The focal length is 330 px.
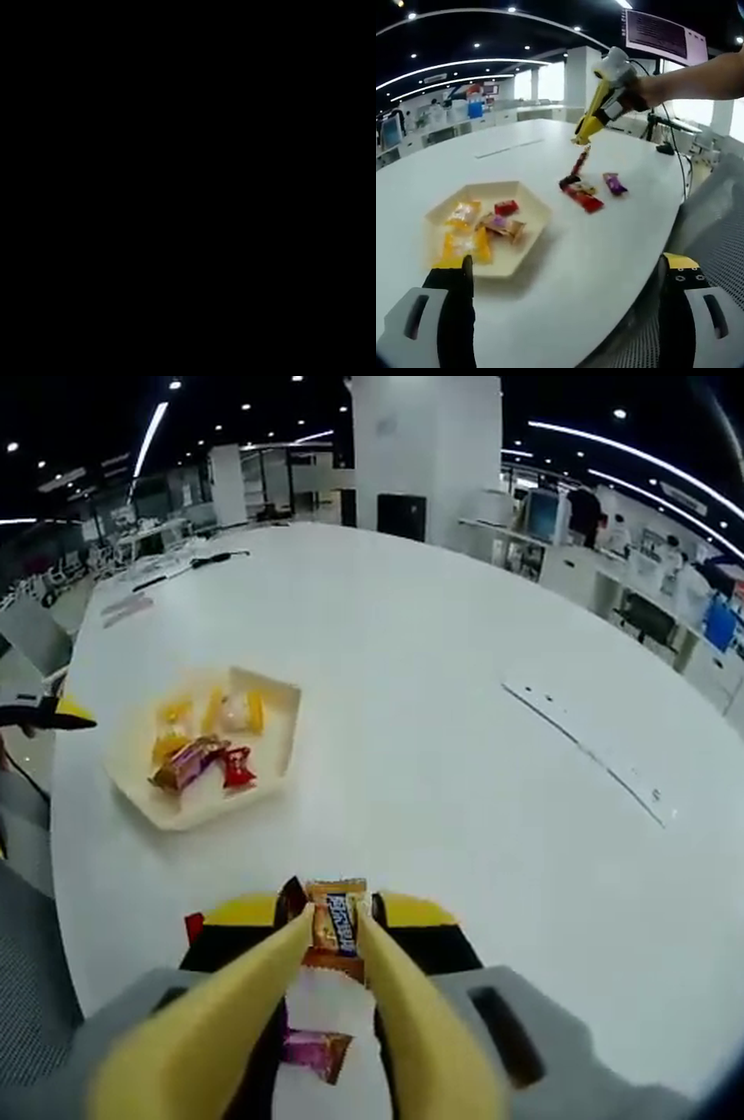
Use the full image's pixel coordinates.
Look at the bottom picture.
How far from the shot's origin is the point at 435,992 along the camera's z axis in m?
0.052

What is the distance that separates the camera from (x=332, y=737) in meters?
0.334

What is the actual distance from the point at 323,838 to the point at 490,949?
0.160 m

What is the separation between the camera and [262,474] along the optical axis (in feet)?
14.456

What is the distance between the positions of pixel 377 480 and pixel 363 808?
129.26 inches

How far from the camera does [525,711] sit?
383 millimetres

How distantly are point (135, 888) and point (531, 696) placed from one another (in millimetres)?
500

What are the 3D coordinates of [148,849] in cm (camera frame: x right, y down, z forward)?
(-19.5, 9.1, 22.9)

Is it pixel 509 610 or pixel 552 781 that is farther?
pixel 509 610

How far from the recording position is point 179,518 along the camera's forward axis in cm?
367.2

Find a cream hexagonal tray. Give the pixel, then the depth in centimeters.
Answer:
(280, 736), 32.1 centimeters

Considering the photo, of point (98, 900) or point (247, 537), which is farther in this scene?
point (247, 537)

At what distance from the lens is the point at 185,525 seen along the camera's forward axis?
385.0cm

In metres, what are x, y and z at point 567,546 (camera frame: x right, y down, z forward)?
(1.333, -1.308, 1.576)

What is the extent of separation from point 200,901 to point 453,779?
0.806 feet

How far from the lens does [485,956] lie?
193 mm

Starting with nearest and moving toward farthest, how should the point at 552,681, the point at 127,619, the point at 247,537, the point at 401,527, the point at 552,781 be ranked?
the point at 552,781, the point at 552,681, the point at 127,619, the point at 247,537, the point at 401,527

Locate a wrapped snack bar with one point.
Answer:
(338, 922)

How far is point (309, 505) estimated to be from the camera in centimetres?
487.3
